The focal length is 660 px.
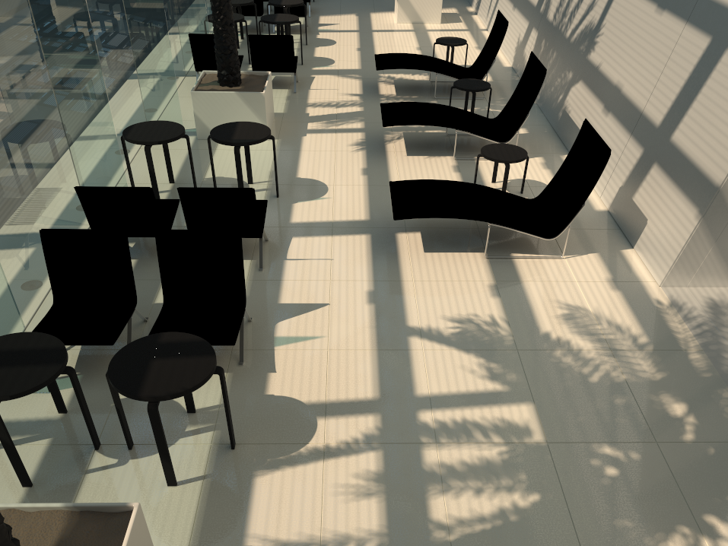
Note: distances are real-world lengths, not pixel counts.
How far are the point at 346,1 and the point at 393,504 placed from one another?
16.3m

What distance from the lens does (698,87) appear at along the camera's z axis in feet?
22.6

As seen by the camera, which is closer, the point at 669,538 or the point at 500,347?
the point at 669,538

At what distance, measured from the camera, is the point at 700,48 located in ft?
23.1

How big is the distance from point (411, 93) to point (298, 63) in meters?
2.63

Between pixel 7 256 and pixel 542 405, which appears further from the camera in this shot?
pixel 7 256

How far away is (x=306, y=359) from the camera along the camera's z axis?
5.57m

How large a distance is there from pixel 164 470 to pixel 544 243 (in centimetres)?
482

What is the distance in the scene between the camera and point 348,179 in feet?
28.7

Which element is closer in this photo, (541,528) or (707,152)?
(541,528)

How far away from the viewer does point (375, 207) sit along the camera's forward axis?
26.5ft

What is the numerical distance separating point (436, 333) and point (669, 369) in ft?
6.51

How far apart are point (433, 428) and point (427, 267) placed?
2383 millimetres

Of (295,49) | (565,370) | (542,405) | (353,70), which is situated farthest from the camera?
(295,49)

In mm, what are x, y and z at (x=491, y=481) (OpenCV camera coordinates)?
(885, 1429, 4409)

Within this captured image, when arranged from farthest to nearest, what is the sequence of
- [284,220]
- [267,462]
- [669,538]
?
[284,220] → [267,462] → [669,538]

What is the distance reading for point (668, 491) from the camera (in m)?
4.35

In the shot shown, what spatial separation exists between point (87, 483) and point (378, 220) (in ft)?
14.7

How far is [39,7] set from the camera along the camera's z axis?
256 inches

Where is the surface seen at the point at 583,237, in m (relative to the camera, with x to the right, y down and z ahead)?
(2.44, -0.38, 7.52)

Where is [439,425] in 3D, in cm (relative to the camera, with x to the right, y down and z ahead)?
(57, 114, 489)

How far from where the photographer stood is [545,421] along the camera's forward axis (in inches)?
195

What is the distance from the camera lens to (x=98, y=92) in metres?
6.87
